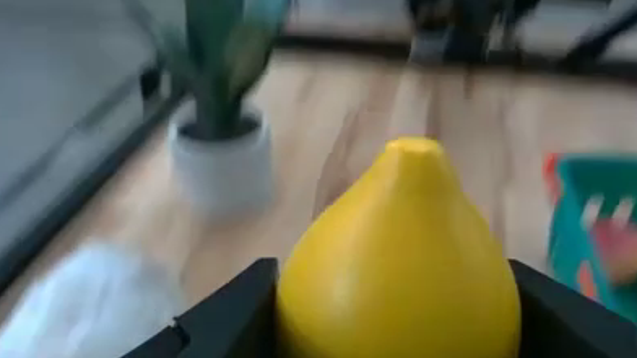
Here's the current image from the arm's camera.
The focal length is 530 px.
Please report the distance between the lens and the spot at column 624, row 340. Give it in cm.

About 6.8cm from the camera.

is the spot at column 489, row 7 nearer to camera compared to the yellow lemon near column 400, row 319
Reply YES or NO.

NO

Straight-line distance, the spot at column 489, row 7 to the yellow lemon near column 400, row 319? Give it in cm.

~57.3cm

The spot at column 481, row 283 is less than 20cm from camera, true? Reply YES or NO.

YES

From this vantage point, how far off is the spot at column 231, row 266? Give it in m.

Roughly 0.470m.

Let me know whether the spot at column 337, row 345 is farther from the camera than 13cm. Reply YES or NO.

NO

